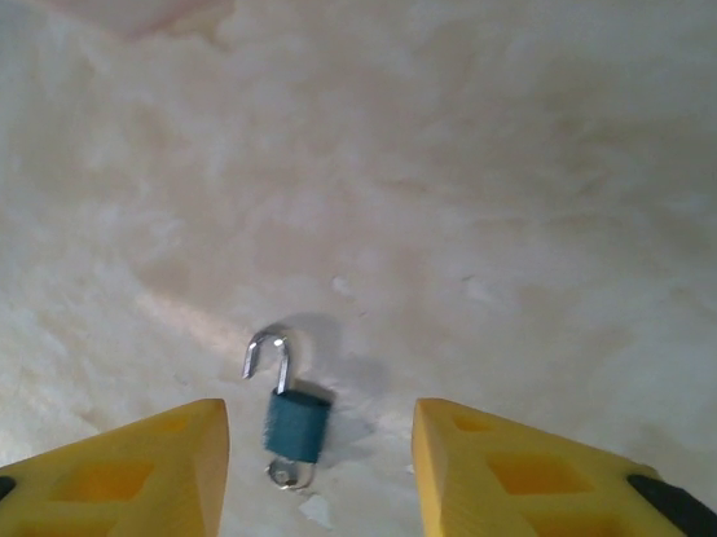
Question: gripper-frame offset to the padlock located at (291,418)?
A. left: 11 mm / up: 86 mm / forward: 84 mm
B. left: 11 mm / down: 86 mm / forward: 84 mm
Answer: B.

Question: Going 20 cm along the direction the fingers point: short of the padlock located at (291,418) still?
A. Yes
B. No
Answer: B.

